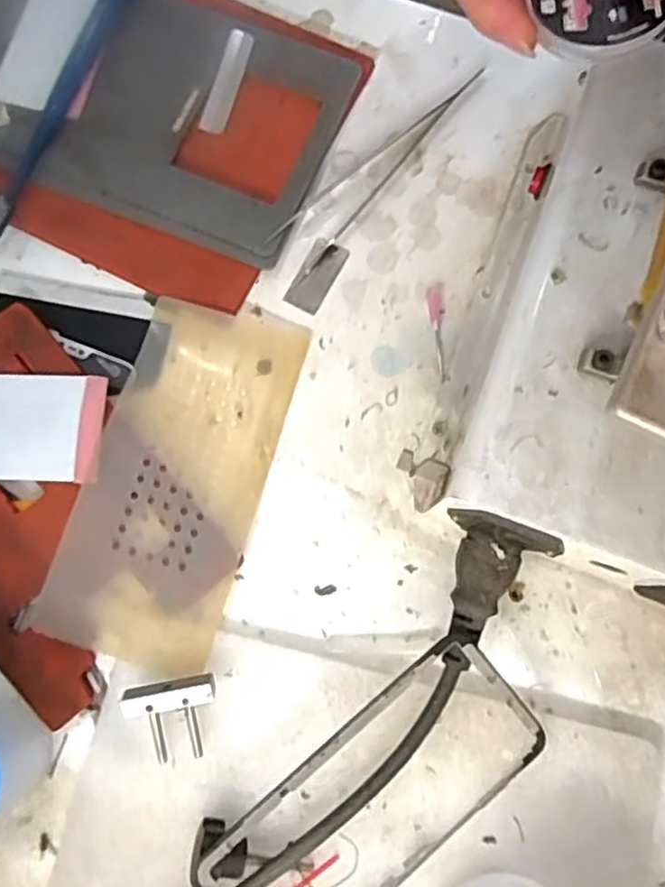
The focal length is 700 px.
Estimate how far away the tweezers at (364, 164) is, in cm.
36.3
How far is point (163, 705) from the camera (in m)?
0.286
